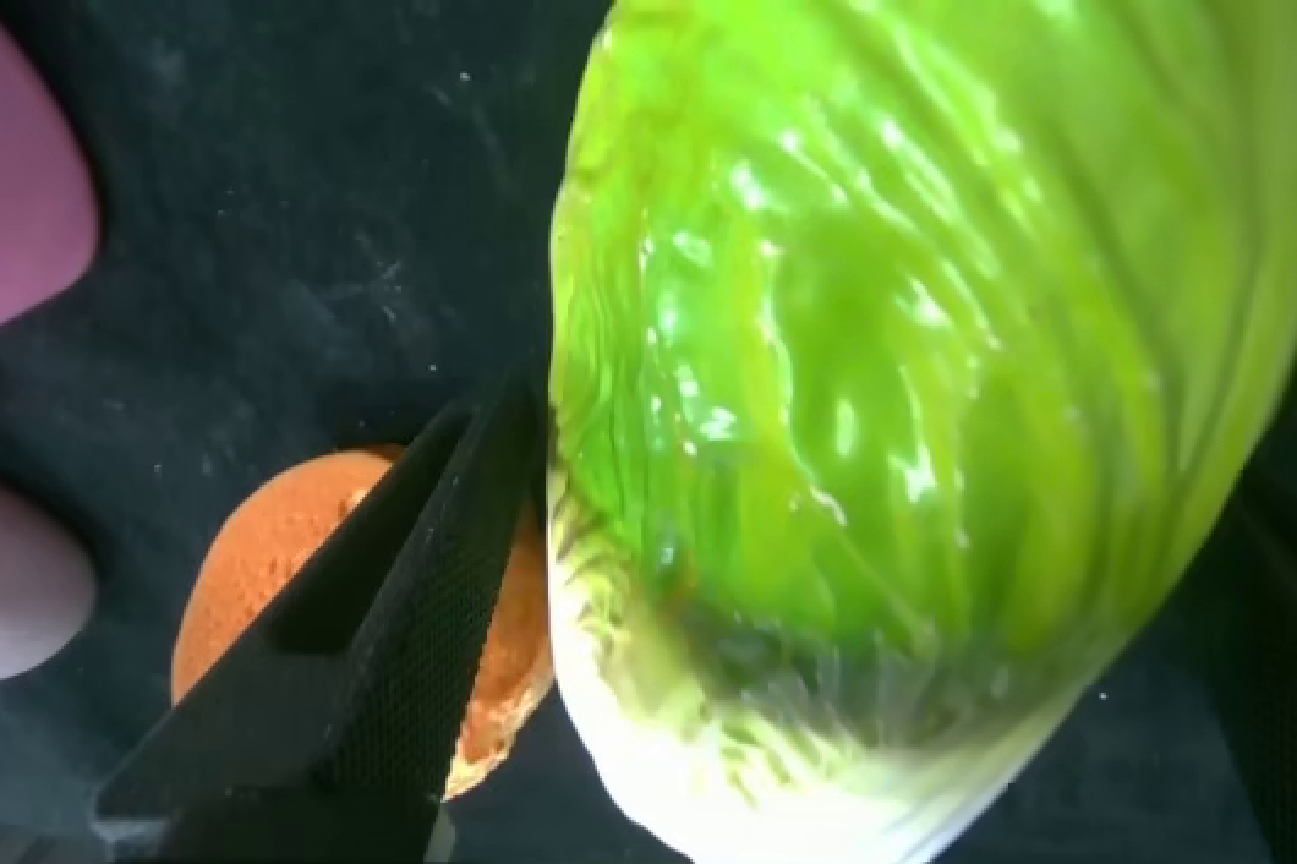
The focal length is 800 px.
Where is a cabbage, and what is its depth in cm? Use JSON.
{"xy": [945, 233], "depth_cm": 6.6}
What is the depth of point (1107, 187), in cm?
6.5
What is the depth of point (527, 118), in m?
0.125
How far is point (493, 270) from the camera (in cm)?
14.5
